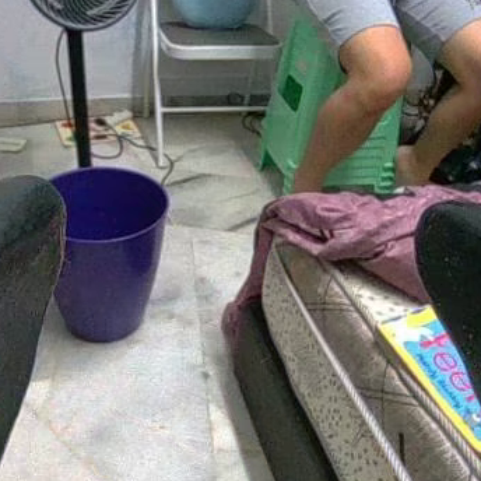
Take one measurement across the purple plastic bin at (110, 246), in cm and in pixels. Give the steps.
Actual size ≈ 34.2 cm
Edge pixels: (108, 167), (114, 339)
Apparent size = √((114 - 108)² + (339 - 167)²) = 172 px
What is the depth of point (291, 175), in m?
1.48
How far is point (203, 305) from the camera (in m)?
1.24
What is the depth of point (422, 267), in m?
0.10
